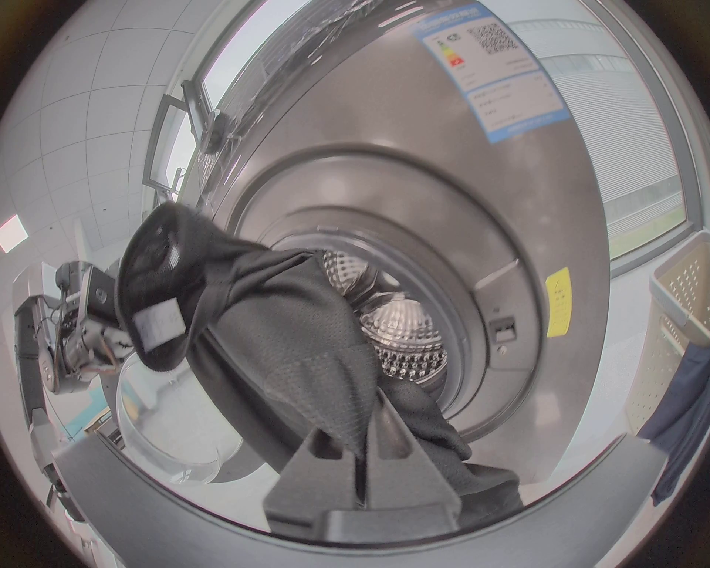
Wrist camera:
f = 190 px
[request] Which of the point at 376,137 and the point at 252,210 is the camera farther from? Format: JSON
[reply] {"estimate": "point at 252,210"}
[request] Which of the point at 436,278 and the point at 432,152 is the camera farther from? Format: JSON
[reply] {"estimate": "point at 436,278"}
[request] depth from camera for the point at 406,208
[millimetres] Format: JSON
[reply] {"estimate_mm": 137}
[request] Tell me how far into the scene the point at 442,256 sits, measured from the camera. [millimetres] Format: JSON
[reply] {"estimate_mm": 141}
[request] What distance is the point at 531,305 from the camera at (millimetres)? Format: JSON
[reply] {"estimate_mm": 115}
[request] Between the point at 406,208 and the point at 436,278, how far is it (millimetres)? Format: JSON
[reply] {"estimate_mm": 61}
